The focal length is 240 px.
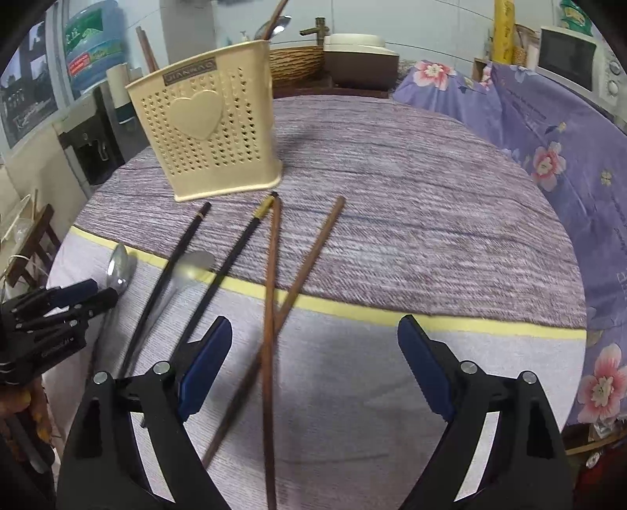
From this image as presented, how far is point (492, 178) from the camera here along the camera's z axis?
25.0 centimetres

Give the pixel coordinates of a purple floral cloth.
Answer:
(549, 156)

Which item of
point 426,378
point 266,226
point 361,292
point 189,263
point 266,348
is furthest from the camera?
point 266,226

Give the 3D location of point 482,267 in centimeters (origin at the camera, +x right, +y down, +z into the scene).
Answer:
(13.9, 1.2, 16.4)

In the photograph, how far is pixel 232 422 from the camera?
109mm

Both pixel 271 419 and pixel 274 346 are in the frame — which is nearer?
pixel 271 419

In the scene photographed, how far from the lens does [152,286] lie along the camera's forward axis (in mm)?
174

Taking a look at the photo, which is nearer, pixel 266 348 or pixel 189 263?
pixel 266 348

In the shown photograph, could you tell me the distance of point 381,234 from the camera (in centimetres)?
19.7

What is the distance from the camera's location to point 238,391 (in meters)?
0.122

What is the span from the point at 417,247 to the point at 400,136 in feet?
0.769

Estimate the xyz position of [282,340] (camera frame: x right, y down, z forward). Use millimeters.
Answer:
(-20, 55, 144)

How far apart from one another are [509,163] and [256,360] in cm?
44.1

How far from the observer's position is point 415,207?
217 mm

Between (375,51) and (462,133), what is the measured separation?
0.389 metres

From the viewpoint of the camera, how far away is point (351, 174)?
260 mm

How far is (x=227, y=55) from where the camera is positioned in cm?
13.7

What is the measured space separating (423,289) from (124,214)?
1.184ft
